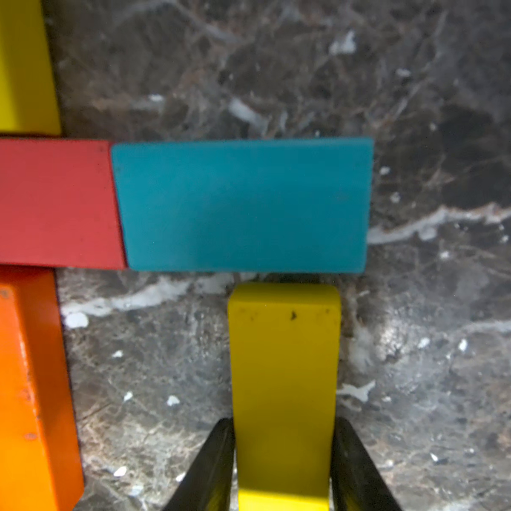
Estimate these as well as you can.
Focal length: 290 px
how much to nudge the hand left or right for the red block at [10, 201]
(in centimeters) 6.8 cm to the left
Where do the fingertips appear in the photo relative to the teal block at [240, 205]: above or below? below
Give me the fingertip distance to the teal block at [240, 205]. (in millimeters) 70 mm
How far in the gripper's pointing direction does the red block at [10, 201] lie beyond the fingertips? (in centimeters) 0.7 cm
